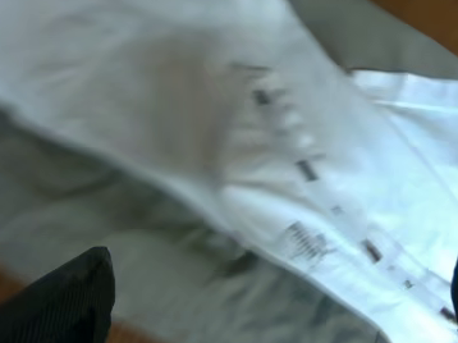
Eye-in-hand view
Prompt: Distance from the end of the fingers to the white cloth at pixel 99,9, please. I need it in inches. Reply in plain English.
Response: Straight-line range from the fingertips to the white cloth at pixel 99,9: 9.6 in.

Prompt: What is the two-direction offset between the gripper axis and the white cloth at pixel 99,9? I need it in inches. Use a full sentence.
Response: To center the white cloth at pixel 99,9 on the tool axis, the gripper moves 4.8 in to the left and 1.2 in up.

